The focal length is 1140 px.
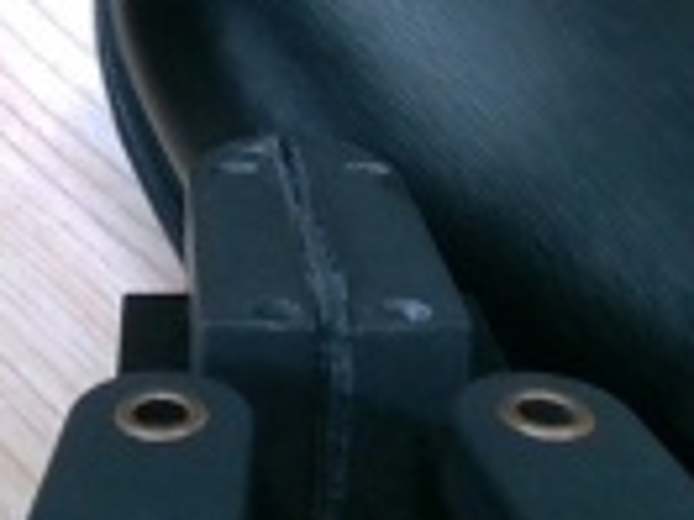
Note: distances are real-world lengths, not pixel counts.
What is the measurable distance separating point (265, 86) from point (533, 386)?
0.041 meters

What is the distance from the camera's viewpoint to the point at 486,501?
7.0 centimetres

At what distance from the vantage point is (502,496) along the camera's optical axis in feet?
0.224

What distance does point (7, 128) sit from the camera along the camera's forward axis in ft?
0.570

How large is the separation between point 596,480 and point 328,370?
0.064 feet

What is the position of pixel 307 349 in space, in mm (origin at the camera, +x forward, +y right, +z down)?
(80, -3, 6)

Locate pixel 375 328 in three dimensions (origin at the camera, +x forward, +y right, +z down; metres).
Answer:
(0.079, 0.002, 0.005)

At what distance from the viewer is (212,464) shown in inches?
2.69

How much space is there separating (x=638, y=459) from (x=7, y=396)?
0.110 metres

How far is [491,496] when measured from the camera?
2.72 inches

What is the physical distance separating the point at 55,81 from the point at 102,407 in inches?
4.47

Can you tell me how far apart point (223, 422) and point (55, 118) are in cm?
11.2

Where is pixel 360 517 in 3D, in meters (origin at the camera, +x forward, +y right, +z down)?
(0.083, 0.001, 0.018)

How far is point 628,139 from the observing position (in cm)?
9.1

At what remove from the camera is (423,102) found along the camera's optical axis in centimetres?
9.7

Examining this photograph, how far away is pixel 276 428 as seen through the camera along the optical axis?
8.1 cm

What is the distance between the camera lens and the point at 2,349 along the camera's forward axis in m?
0.162
